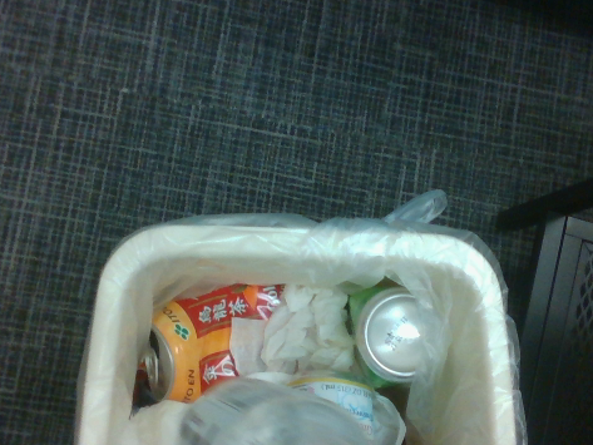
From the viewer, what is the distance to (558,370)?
2.849 feet

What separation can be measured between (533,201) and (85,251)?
0.53 meters

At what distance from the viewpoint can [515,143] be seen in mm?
964

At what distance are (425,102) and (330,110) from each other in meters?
0.12

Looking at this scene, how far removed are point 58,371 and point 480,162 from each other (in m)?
0.56

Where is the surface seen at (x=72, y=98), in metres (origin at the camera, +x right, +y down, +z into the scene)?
(-0.256, -0.141, 0.871)

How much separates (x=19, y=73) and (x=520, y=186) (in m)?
0.61

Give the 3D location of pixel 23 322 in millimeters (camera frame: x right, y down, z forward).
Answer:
(-305, 112, 850)

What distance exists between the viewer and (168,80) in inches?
34.67

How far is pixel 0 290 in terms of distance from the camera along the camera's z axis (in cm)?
84.9

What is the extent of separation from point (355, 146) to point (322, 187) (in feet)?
0.21

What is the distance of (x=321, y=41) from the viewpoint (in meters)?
0.92

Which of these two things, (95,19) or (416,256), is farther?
(95,19)

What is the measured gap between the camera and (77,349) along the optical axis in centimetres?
85.6

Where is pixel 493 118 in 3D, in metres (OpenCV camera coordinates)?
(0.247, -0.131, 0.963)

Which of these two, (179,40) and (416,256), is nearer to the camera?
(416,256)

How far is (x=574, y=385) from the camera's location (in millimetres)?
870

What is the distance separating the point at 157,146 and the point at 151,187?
0.158 feet

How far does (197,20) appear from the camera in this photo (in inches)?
35.11

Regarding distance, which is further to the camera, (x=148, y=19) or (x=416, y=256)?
(x=148, y=19)

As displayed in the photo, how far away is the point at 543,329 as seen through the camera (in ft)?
2.86
